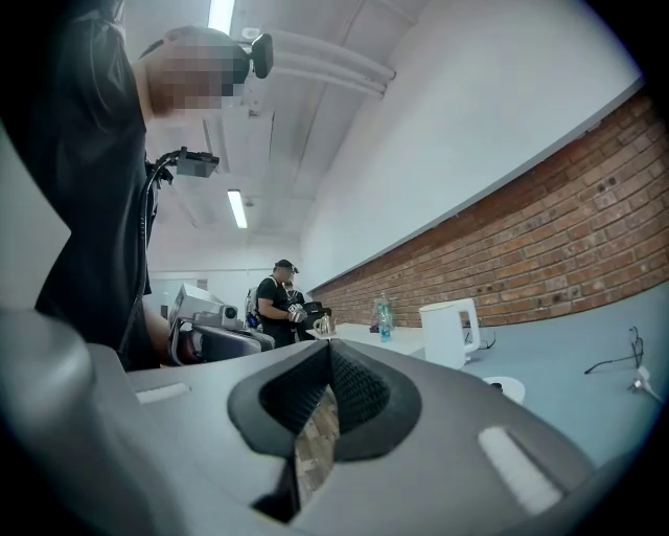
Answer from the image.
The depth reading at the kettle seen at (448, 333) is 1.4 feet.
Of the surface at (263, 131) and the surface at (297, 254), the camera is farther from the surface at (297, 254).
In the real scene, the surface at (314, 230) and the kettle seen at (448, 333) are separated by 9.5 feet, point to point.
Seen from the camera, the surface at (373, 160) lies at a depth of 4.2 feet.
